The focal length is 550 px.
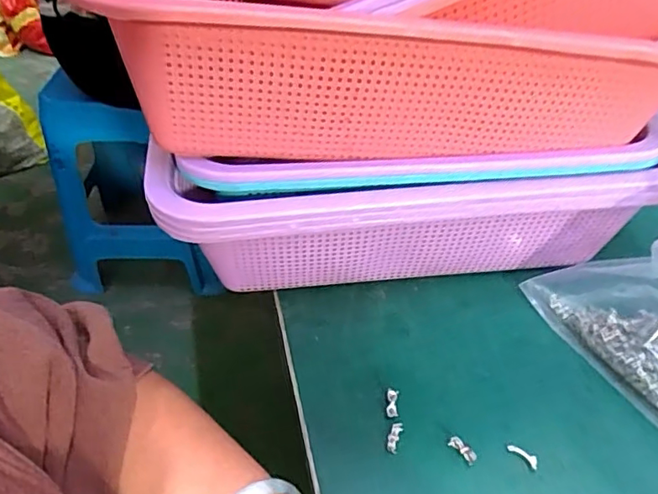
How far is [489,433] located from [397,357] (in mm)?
64

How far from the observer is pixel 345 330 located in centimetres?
32.6

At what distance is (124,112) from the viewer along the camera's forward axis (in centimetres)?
102.2

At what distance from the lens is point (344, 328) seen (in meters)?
0.327

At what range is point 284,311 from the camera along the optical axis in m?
0.335

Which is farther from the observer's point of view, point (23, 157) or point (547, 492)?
point (23, 157)

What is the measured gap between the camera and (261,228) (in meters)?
0.272

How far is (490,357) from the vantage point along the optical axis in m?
0.315

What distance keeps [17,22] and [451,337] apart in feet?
7.330

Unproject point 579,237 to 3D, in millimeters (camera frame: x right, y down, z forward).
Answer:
(150, -5, 338)

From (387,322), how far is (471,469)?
100 millimetres

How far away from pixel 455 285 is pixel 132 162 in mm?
1162

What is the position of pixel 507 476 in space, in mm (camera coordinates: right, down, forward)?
(86, 111, 263)

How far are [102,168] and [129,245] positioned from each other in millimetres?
282

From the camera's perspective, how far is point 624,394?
30.3 cm

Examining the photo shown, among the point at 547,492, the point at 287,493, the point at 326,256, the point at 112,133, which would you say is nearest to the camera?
the point at 287,493

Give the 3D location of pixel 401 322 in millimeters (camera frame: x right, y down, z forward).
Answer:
(44, 46, 334)

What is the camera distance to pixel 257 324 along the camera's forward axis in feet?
4.011

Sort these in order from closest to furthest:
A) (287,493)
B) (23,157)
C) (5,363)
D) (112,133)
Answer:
(5,363)
(287,493)
(112,133)
(23,157)

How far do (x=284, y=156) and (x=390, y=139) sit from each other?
54mm

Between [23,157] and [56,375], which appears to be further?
[23,157]

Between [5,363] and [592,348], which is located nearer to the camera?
[5,363]

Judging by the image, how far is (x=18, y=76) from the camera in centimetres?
199.9
